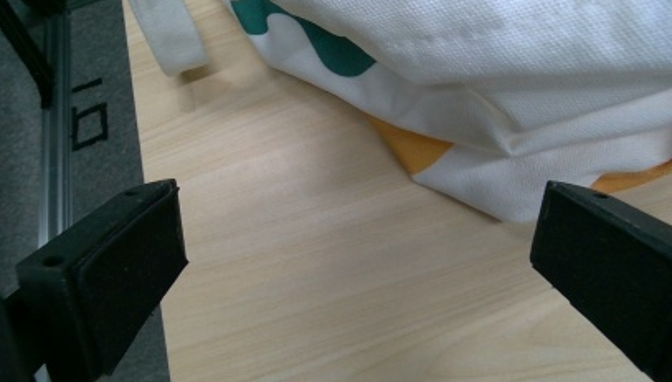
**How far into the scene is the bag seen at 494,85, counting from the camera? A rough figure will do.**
0.11m.

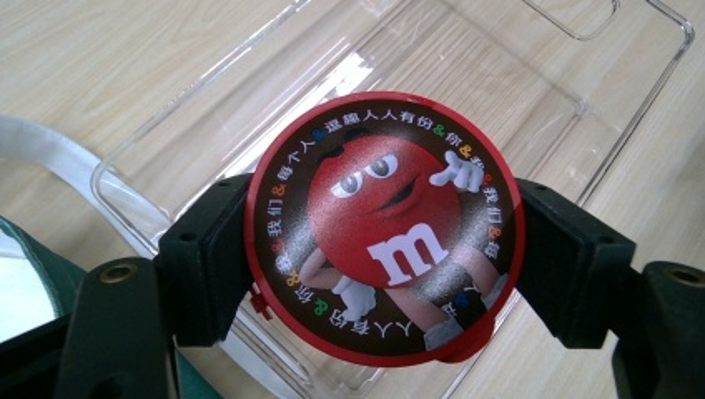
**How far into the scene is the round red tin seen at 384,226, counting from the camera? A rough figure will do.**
0.08m.

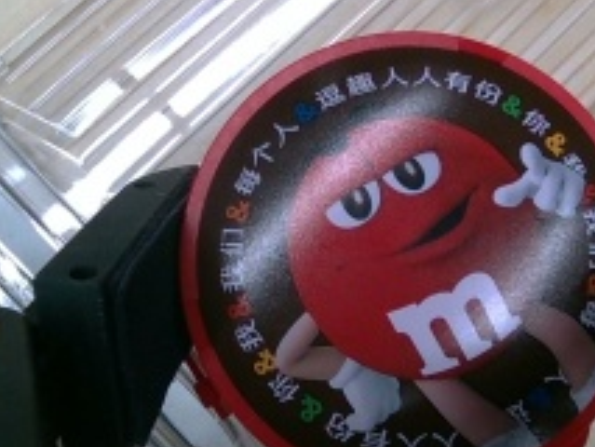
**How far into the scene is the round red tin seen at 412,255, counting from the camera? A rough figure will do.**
0.08m.

